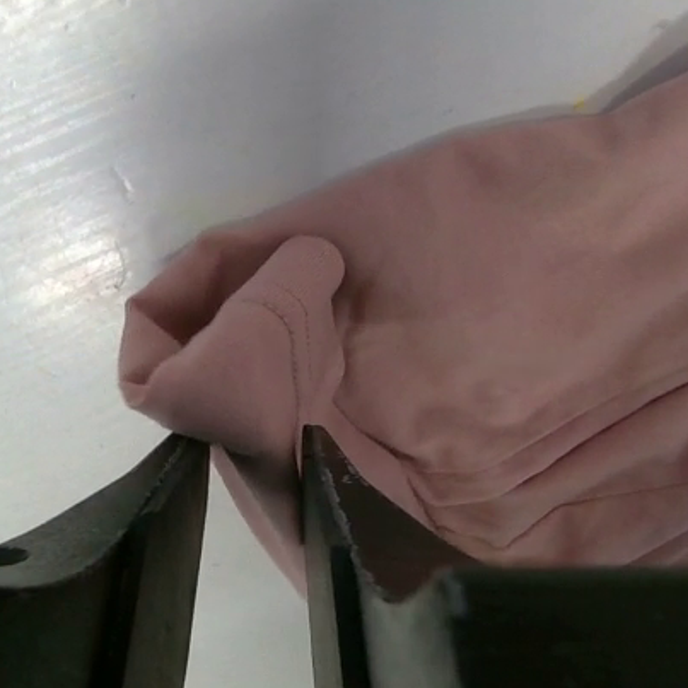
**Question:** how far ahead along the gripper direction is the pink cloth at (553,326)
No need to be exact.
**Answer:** Looks like 4 centimeters.

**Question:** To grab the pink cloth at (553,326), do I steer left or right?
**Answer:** The pink cloth at (553,326)? right.

